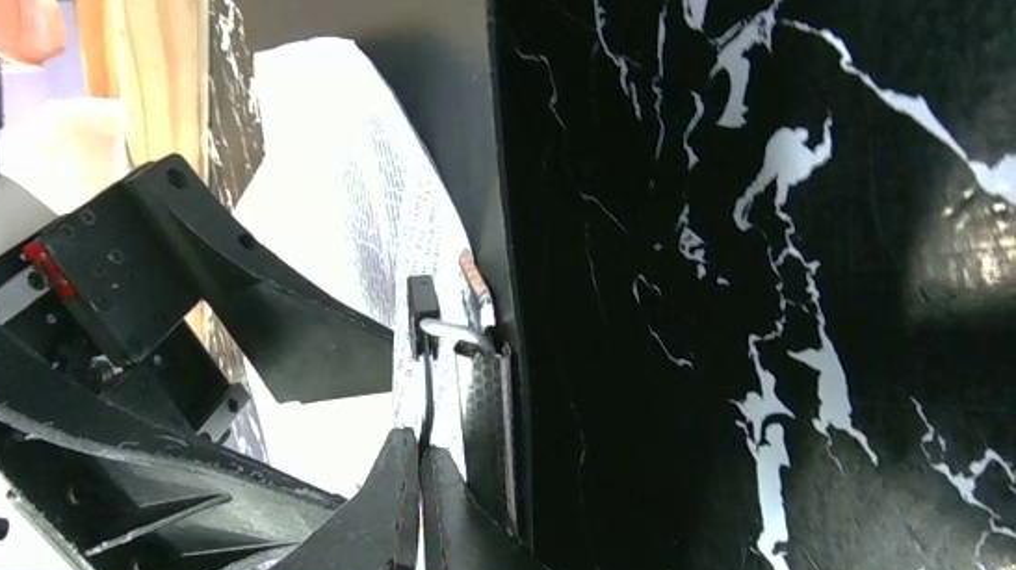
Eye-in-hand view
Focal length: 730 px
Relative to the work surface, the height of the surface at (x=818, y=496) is 0.0 cm.
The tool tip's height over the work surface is 5.5 cm.
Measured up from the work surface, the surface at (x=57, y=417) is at 12.0 cm.
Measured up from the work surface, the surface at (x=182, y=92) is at 1.6 cm.
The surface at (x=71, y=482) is 12.2 cm above the work surface.
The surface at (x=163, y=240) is 7.7 cm above the work surface.
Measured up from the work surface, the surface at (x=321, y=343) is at 3.6 cm.
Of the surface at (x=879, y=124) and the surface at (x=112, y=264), the surface at (x=879, y=124) is lower.
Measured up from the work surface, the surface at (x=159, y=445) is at 9.9 cm.
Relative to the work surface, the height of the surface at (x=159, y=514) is 10.2 cm.
